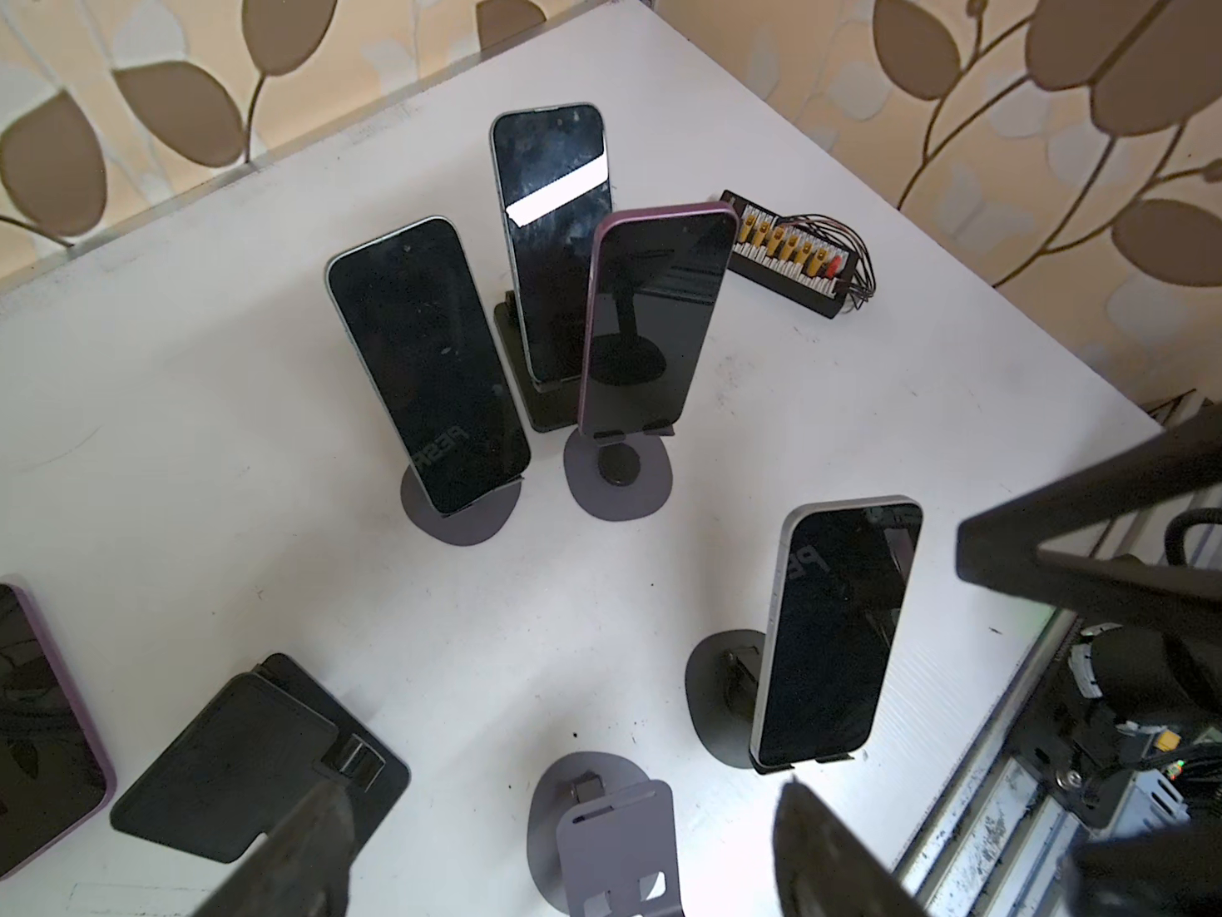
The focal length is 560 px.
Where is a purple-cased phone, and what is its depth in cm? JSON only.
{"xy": [650, 319], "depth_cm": 30.2}
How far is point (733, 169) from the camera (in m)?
0.567
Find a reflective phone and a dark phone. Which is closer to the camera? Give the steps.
Reflective phone: at (550, 235), depth: about 34.7 cm
Dark phone: at (430, 362), depth: about 30.2 cm
Depths: 30.2 < 34.7
Closer to the camera: dark phone
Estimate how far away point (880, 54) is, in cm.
57.1
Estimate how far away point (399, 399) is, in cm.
30.1
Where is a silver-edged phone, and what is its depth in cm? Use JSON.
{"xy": [836, 630], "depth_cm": 28.2}
